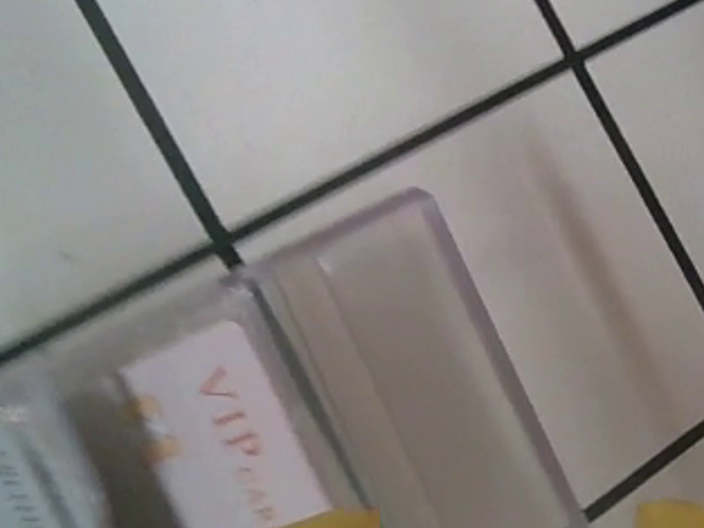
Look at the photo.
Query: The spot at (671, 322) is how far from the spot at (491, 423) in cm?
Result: 6 centimetres
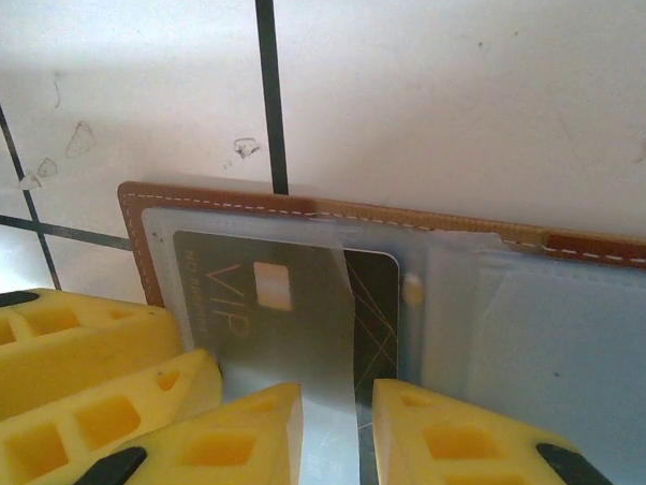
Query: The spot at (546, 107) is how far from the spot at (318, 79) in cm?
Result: 4 centimetres
